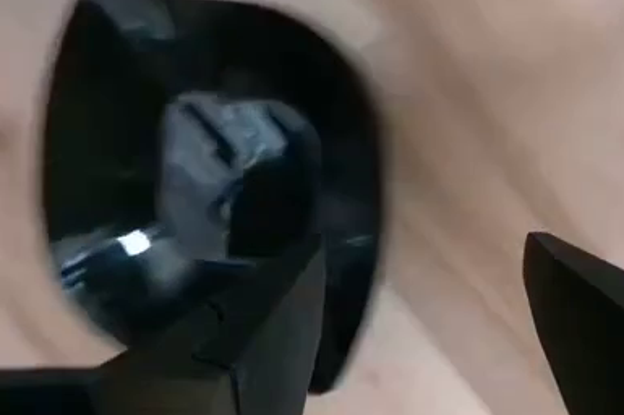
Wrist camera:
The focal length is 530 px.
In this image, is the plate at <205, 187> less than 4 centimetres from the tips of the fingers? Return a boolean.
False

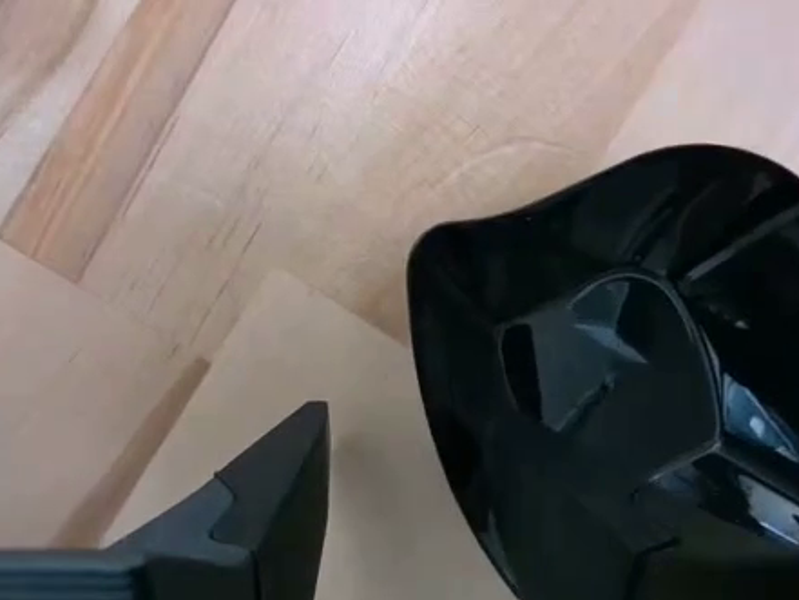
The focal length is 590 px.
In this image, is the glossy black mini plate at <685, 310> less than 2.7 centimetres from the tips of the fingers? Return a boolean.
False

